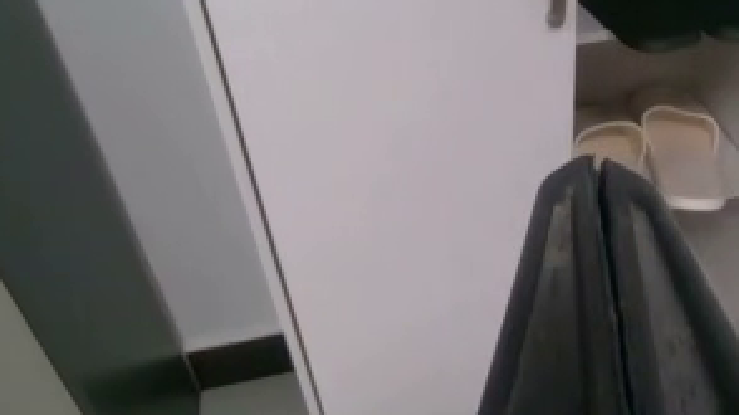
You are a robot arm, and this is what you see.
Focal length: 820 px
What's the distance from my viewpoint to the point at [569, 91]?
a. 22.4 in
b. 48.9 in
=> a
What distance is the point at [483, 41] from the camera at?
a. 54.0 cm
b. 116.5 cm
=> a
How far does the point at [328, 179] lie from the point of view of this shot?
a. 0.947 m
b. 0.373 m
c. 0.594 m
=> c
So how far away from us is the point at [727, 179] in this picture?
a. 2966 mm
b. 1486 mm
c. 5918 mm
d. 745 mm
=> d
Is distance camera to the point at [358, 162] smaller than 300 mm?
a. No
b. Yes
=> a
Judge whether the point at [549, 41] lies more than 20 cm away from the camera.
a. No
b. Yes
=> b
